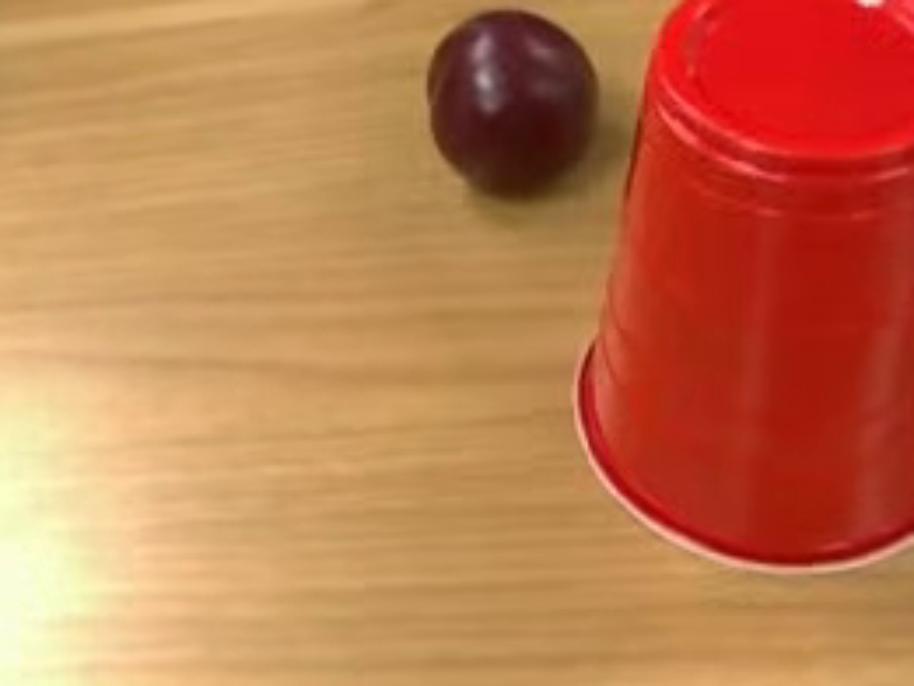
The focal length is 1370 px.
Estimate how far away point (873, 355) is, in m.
0.276
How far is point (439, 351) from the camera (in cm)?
37.4
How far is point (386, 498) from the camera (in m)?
0.344
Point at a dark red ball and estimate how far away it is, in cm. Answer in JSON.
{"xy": [509, 75], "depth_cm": 38.9}
